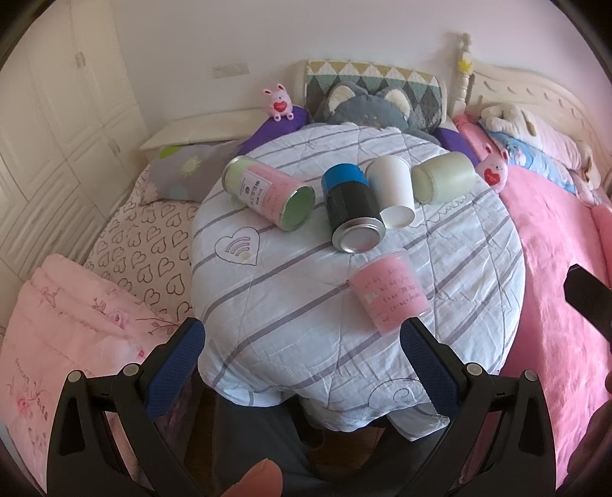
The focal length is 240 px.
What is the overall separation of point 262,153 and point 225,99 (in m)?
1.225

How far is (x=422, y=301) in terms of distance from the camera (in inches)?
7.66

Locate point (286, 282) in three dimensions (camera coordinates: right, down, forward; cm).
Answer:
(-1.6, 3.6, 27.2)

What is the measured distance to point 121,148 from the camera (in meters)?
1.336

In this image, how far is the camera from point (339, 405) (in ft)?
0.679

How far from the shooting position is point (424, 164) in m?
0.306

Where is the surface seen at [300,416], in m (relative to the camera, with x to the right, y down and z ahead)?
(0.000, 0.341, 0.399)

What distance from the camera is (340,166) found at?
1.009 feet

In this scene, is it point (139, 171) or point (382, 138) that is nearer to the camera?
point (382, 138)

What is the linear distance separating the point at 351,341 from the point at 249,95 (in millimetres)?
1519

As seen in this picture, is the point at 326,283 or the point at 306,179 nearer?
the point at 326,283

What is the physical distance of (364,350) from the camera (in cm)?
21.8

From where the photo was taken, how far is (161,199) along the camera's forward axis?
1098mm

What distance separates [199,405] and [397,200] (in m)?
0.971

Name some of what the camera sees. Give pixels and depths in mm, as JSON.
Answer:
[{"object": "covered table", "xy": [290, 306], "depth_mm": 254}, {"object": "black can", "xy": [352, 208], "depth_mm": 259}, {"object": "pink cup", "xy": [388, 292], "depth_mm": 200}]

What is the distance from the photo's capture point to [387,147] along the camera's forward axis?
44.7 cm

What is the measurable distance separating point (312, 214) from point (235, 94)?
4.555 feet

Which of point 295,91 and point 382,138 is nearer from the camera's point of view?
point 382,138
